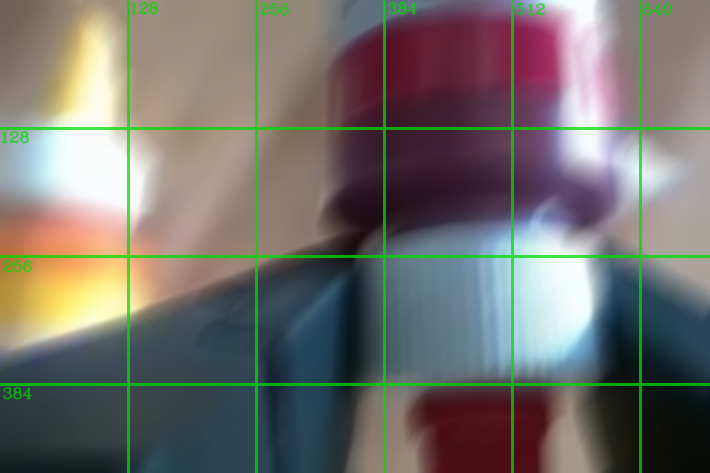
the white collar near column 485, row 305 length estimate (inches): 1.0
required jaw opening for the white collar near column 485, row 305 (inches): 0.6
